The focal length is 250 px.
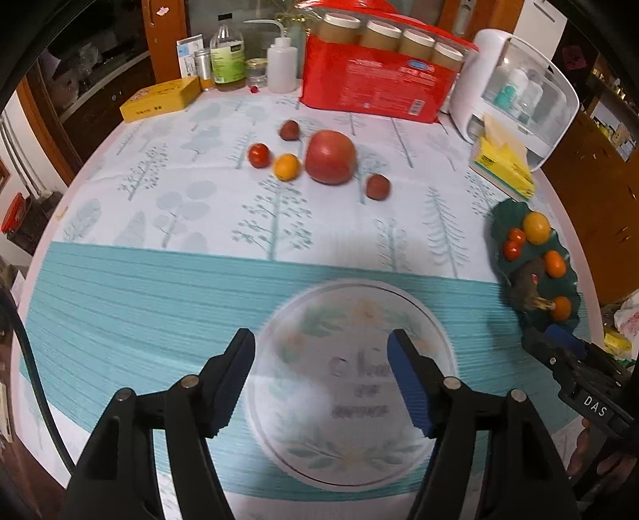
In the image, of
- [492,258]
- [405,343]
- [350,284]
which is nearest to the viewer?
[405,343]

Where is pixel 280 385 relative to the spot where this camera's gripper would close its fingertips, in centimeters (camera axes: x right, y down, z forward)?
(-3.2, 6.3, 6.2)

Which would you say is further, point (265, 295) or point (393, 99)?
point (393, 99)

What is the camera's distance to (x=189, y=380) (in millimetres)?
71

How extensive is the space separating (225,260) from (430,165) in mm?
339

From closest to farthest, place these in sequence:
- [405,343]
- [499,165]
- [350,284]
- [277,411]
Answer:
[405,343] < [277,411] < [350,284] < [499,165]

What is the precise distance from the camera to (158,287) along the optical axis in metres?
0.218

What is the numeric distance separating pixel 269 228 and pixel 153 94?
471 millimetres

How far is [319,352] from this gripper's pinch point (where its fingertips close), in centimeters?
8.7

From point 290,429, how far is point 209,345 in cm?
10.3

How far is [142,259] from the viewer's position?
9.04 inches

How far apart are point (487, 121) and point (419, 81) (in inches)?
5.76

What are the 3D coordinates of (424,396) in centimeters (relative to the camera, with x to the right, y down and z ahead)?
(3.6, 4.2, 6.9)

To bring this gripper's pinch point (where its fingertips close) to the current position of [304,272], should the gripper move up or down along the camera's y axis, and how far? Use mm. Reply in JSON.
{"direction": "up", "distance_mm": 34}

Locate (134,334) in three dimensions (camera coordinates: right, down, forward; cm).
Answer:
(-18.7, 6.4, 19.4)

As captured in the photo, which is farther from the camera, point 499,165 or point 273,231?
point 499,165

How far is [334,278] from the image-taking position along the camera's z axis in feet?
0.794

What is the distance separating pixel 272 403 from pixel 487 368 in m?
0.229

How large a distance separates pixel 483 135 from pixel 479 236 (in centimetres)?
24.4

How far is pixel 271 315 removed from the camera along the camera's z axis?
220mm

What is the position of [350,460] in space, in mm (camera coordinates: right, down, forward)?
(28, 165, 167)

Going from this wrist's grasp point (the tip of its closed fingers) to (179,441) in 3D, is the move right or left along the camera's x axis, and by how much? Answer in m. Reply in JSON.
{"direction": "left", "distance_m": 0.037}

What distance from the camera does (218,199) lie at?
0.274 metres

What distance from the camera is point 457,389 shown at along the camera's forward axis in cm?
6.8

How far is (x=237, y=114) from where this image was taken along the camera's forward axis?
369 mm

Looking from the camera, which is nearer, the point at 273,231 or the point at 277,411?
the point at 277,411

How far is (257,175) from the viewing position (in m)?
0.296
